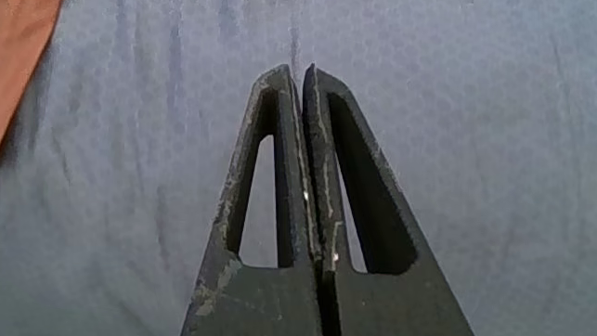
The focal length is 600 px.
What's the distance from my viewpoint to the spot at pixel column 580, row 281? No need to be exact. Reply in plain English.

Around 244 millimeters.

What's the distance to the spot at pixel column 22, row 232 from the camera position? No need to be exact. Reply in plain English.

264 millimeters.

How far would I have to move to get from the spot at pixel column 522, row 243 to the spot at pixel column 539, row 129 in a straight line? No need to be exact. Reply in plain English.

They're about 47 millimeters apart.

